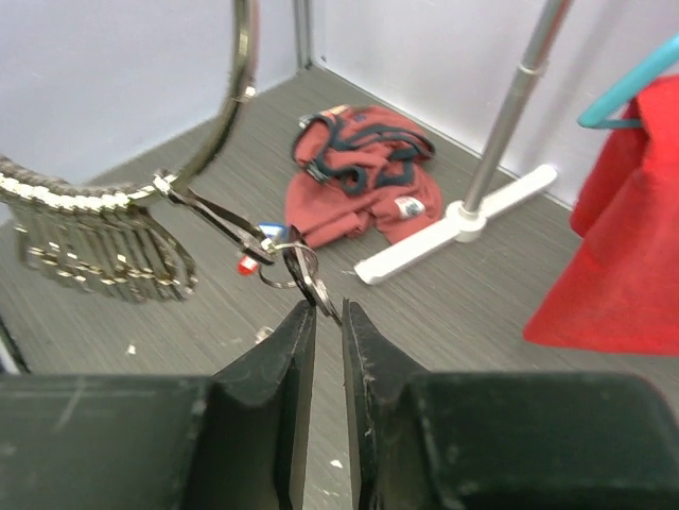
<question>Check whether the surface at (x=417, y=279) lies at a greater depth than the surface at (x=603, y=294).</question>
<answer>yes</answer>
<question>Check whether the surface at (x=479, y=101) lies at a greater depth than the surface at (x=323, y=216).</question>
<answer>yes</answer>
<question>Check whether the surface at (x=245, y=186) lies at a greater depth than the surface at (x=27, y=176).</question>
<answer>yes</answer>
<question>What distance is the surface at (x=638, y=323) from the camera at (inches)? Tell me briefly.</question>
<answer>The surface at (x=638, y=323) sits about 12.6 in away.</answer>
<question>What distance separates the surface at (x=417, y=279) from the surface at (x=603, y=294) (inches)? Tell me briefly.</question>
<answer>Around 11.4 in, point to point.</answer>
